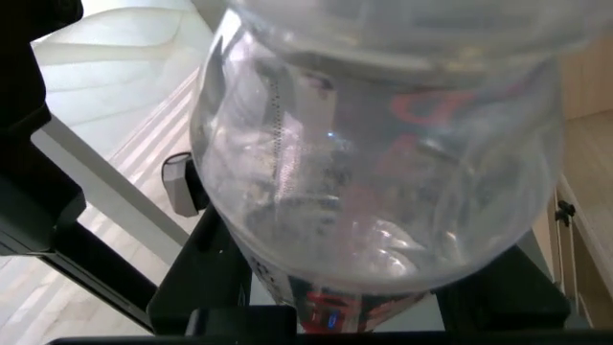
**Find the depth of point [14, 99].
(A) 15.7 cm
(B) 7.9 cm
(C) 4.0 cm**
(A)

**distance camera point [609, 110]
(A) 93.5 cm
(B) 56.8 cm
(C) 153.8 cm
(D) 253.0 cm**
(B)

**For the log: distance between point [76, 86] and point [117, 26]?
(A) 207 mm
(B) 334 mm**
(B)

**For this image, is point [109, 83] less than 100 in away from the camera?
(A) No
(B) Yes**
(B)

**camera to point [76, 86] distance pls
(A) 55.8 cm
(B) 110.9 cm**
(B)

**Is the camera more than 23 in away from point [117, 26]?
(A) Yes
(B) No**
(A)

